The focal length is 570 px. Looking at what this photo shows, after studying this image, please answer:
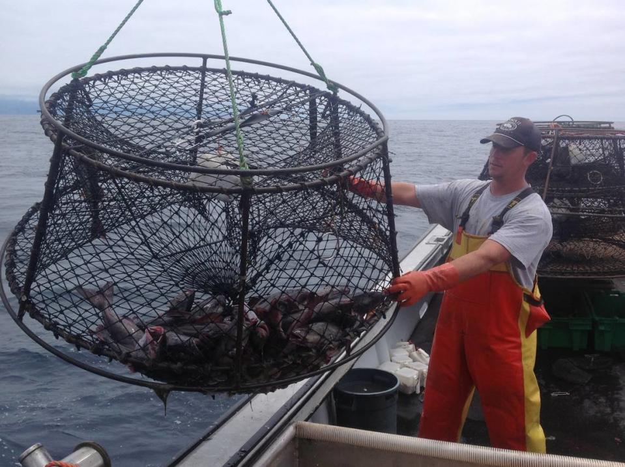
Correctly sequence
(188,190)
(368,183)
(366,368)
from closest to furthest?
(188,190), (368,183), (366,368)

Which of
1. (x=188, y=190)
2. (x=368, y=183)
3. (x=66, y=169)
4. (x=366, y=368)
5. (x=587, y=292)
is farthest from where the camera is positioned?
(x=587, y=292)

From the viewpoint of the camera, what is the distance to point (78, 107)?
2.95 meters

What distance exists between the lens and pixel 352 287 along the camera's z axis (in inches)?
117

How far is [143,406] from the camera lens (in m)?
6.74

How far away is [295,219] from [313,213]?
15cm

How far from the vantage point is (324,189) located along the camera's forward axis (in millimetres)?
2320

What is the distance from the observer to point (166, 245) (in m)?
2.57

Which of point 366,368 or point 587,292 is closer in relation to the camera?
point 366,368

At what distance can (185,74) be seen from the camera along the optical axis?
3381 mm

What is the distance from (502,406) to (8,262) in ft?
8.54

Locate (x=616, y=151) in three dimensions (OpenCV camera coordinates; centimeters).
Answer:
(341, -92, 643)

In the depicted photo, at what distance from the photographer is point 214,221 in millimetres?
2902

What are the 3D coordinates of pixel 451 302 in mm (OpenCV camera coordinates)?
(812, 402, 3332)

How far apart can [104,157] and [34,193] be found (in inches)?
629

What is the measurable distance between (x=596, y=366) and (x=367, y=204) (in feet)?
12.6

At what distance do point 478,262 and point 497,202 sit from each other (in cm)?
56

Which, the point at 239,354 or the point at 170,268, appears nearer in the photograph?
the point at 239,354

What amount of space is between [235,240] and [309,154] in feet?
2.12

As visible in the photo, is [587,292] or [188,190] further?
[587,292]

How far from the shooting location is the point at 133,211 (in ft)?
8.58

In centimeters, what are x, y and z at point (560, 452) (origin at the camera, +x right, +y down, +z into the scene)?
(180, 160, 416)

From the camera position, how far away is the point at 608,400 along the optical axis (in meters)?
4.82
